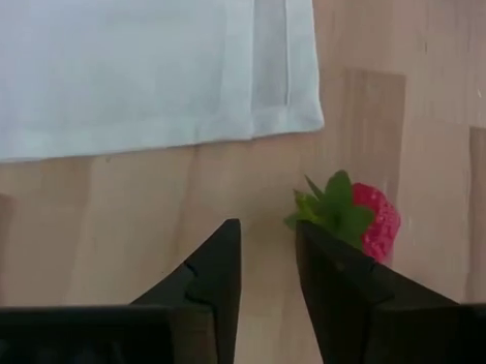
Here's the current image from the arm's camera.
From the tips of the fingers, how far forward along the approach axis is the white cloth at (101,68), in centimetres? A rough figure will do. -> approx. 6 centimetres
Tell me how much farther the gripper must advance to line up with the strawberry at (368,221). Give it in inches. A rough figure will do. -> approx. 1 inch
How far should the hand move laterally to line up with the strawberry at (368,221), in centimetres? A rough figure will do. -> right by 4 centimetres
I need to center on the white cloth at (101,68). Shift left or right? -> left
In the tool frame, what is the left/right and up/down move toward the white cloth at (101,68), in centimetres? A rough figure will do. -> left by 8 centimetres, up by 5 centimetres
